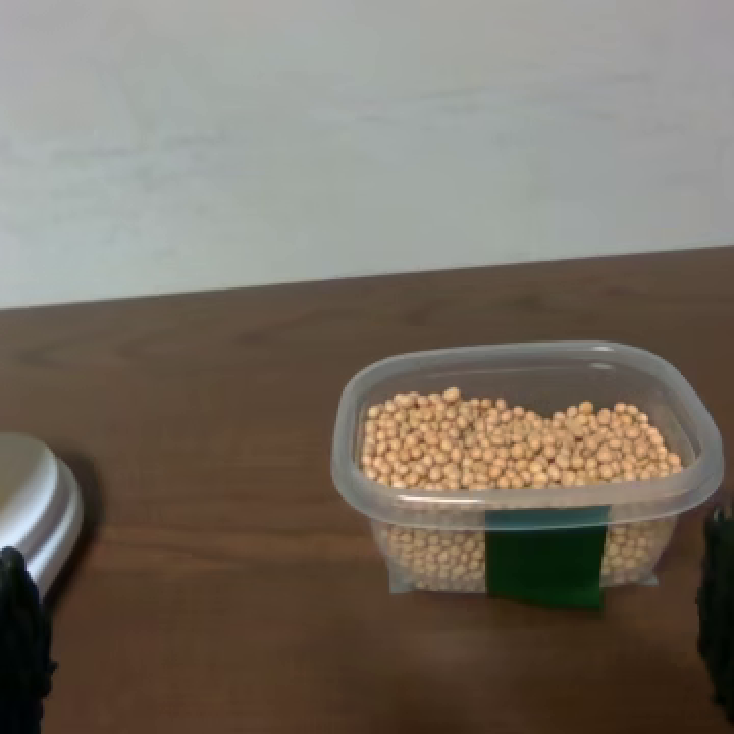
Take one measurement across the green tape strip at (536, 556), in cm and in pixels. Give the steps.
Real span ≈ 4.6 cm
Edges: (486, 556), (600, 556)
Apparent span = 600 - 486 = 114 px
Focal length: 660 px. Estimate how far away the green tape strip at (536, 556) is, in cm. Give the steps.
Depth = focal length · real span / apparent span = 660 · 4.6 / 114 = 26.6 cm
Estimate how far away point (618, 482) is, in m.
0.25
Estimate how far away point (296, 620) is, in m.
0.30
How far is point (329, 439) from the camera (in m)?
0.41
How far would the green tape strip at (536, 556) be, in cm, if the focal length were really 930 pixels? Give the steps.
Depth = focal length · real span / apparent span = 930 · 4.6 / 114 = 37.5 cm
